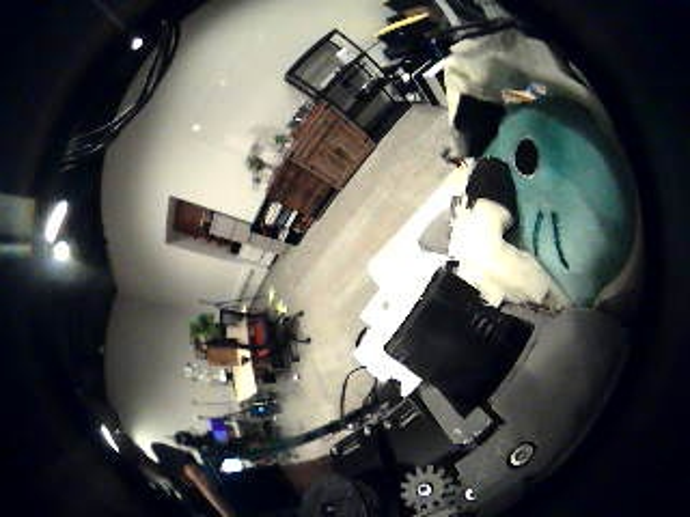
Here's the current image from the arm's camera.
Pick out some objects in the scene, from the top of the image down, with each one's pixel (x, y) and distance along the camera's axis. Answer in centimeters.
green potted plant: [281, 141]; 172.6 cm
wooden cabinet: [326, 145]; 171.5 cm
green potted plant: [253, 162]; 175.4 cm
wooden cabinet: [296, 188]; 205.3 cm
wooden cabinet: [218, 356]; 175.3 cm

